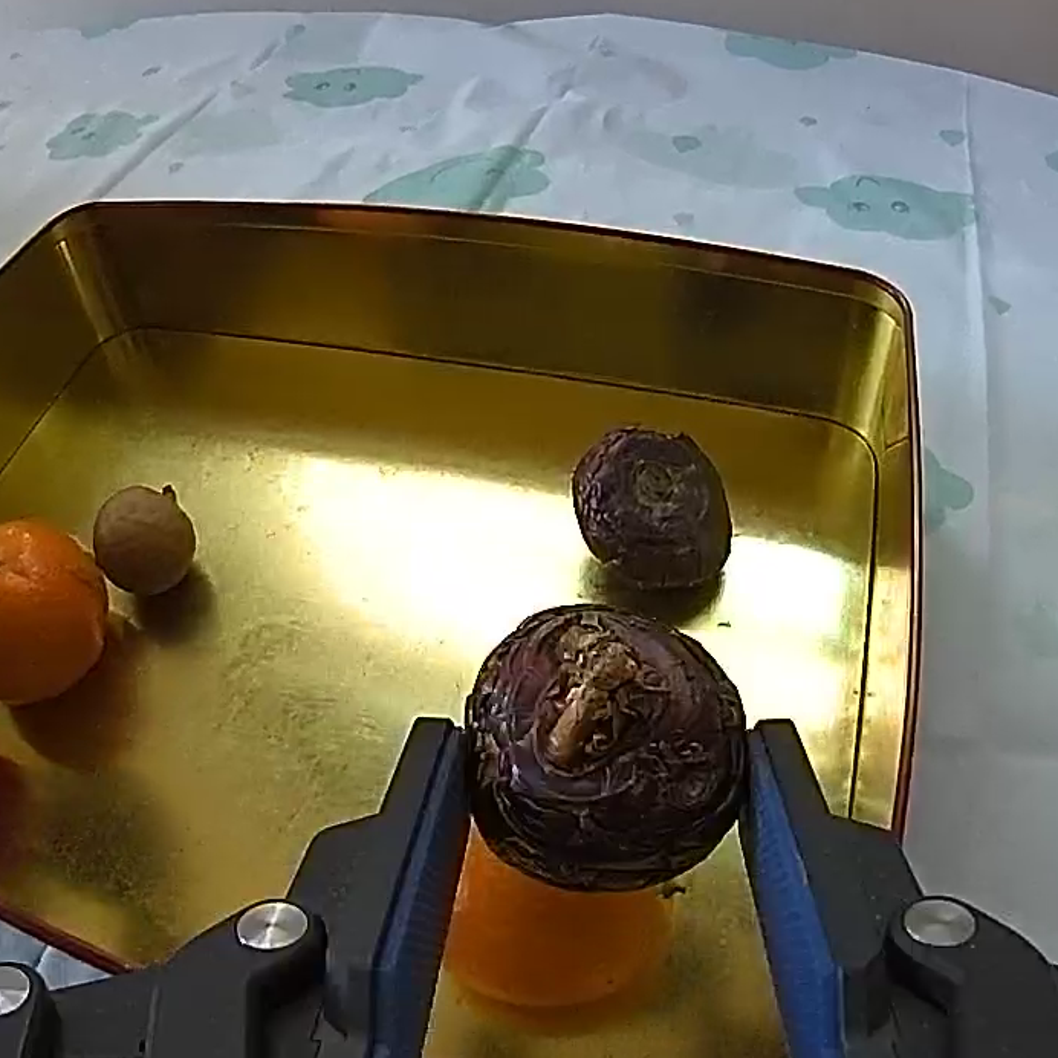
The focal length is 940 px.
Input: For someone standing behind the camera and facing the same way, is the orange near [25, 597] to their left or right of the tangerine near [526, 941]?
Output: Left
Input: If the orange near [25, 597] tows the tangerine near [526, 941] behind it, which way is the pair heading in the image, right or left?
Output: Left
